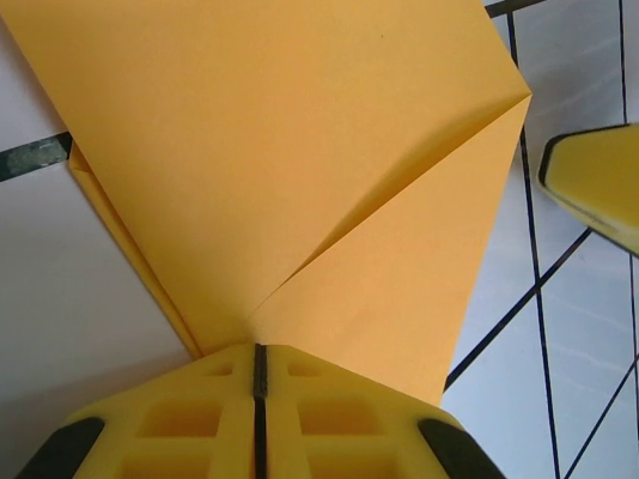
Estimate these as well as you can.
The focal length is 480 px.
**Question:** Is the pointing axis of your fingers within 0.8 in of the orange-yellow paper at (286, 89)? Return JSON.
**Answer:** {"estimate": false}

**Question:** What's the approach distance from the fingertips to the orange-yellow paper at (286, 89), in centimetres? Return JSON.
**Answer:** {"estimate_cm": 2.4}

